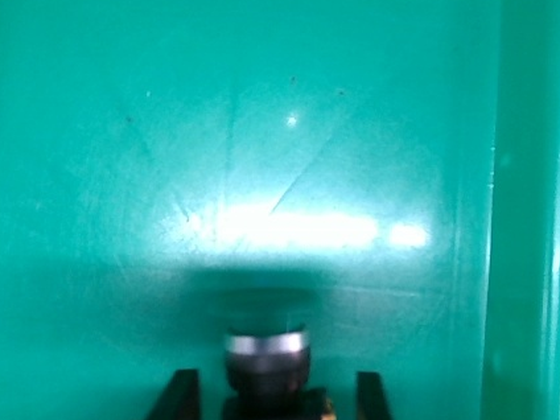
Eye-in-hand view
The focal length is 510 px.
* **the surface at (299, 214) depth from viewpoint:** 19.8cm
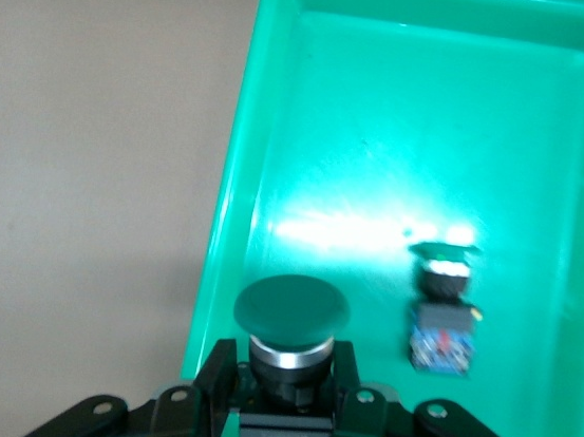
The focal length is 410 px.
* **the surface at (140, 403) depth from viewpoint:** 28.5cm
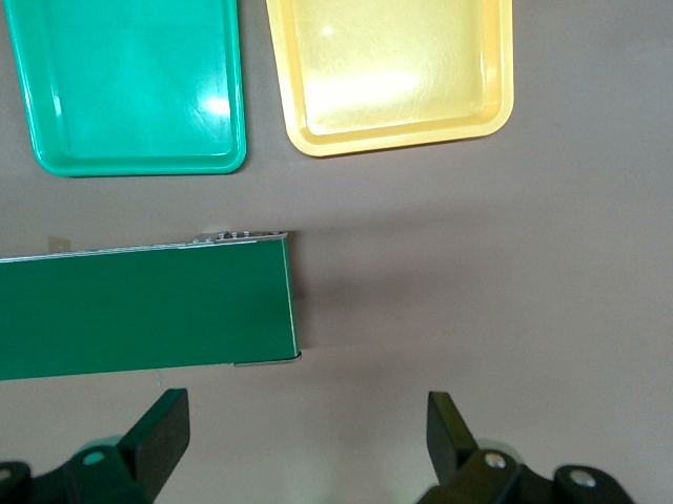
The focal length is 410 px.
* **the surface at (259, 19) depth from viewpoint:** 46.6cm
